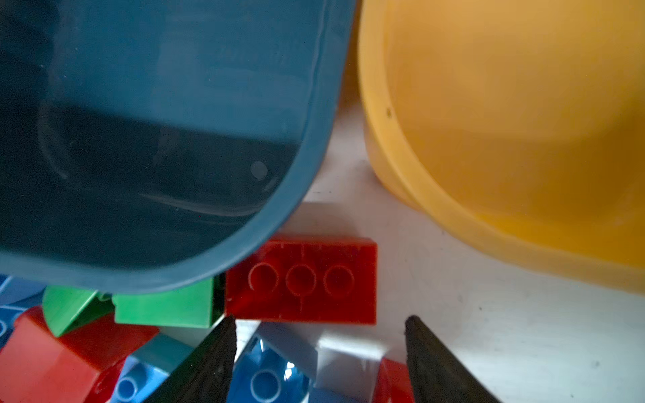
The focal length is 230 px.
Relative to the gripper, the blue brick at (275,369) is on the left.
Keeping the gripper fixed, to line up with it the green brick at (164,306) would have to be pushed in this view to the right.
The vertical direction in the picture that takes the blue brick at (275,369) to the green brick at (164,306) is up.
